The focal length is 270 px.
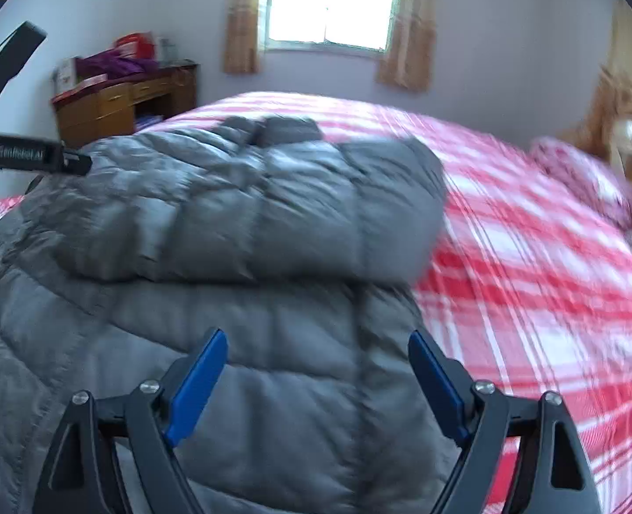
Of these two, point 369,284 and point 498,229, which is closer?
point 369,284

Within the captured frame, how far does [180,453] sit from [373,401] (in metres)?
0.09

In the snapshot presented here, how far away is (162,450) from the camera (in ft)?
0.14

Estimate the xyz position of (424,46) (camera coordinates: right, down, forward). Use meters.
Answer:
(0.759, -1.473, 1.339)

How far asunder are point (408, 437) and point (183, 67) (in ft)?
7.85

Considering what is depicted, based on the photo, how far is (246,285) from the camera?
0.16m

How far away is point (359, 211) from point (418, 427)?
12.7 cm

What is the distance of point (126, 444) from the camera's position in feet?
0.26

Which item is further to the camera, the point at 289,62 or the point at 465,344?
the point at 289,62

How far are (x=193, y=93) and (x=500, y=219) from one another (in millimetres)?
2369

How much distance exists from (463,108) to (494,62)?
510 mm

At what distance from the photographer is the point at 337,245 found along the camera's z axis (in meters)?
0.15

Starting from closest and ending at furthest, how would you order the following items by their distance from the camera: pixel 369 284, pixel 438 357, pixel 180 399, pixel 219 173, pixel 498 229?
pixel 180 399 → pixel 438 357 → pixel 369 284 → pixel 219 173 → pixel 498 229

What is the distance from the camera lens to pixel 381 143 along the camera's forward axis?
8.97 inches

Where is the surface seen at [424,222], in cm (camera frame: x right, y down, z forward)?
(7.5, -2.4, 17.4)

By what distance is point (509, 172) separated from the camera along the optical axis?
0.56 meters

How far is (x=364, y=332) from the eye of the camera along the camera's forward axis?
136mm

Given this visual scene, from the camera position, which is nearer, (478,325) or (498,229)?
(478,325)

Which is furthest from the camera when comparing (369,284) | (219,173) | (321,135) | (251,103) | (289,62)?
(289,62)

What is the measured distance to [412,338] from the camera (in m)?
0.10

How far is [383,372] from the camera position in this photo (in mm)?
117

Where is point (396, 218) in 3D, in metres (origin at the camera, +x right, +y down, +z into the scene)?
(0.052, -0.025, 0.167)

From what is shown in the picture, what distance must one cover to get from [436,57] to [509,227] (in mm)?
1895
